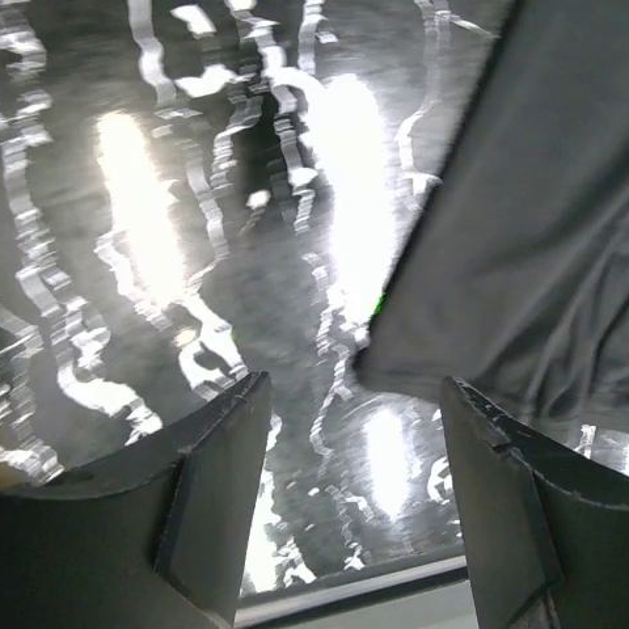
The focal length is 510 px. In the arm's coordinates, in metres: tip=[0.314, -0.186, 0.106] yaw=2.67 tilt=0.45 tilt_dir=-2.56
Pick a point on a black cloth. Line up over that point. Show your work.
Black cloth: at (589, 265)
Where the gripper would land: (308, 265)
Error right in the picture ≈ 0.146 m
Error up in the picture ≈ -0.010 m
Picture right, in the arm's axes = (cos(yaw), sin(yaw)) = (cos(2.67), sin(2.67)) = (-0.891, 0.454)
Picture up, in the arm's axes = (-sin(yaw), cos(yaw)) = (-0.454, -0.891)
Move = error right × picture right + error up × picture up = 0.146 × (-0.891, 0.454) + (-0.010) × (-0.454, -0.891) = (-0.126, 0.075) m
New position = tip + move = (0.314, -0.186) + (-0.126, 0.075) = (0.188, -0.111) m
Length of the move = √((-0.126)² + 0.075²) = 0.147 m
Lined up before the move (within 0.02 m)? 0.147 ≥ 0.02, so no
